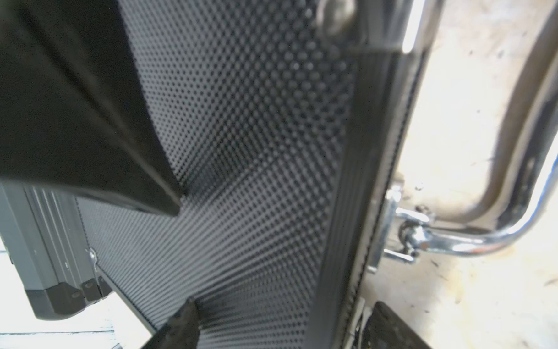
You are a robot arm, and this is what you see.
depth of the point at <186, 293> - 4 inches.
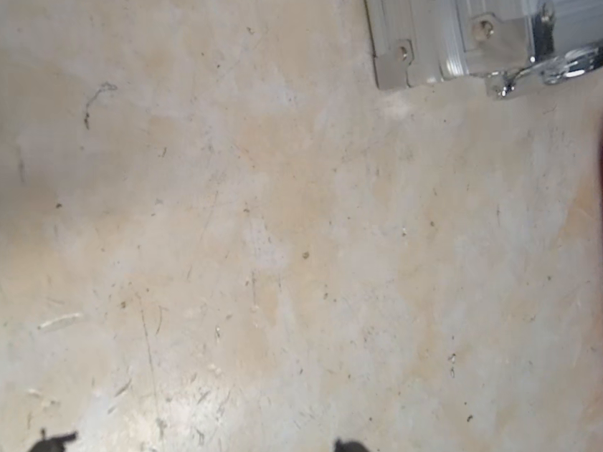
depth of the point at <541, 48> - 7 inches.
